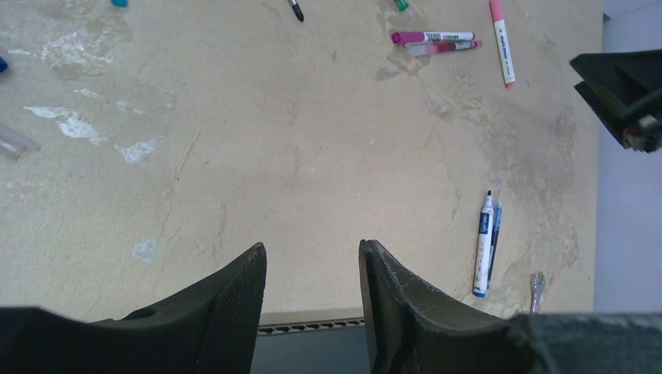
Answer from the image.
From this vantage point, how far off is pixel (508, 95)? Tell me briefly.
Maybe 487 mm.
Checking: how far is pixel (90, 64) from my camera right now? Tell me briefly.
Roughly 217 mm.
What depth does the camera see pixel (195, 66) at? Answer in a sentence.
The depth is 253 mm.
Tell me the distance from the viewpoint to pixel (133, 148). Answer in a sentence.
The depth is 230 mm.
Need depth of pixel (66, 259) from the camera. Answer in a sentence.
Its depth is about 210 mm.
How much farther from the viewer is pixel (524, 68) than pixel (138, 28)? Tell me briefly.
Around 281 mm, I think.
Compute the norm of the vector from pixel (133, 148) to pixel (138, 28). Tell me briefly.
About 85 mm apart.
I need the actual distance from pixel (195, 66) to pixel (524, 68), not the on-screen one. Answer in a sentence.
I'd say 485 mm.
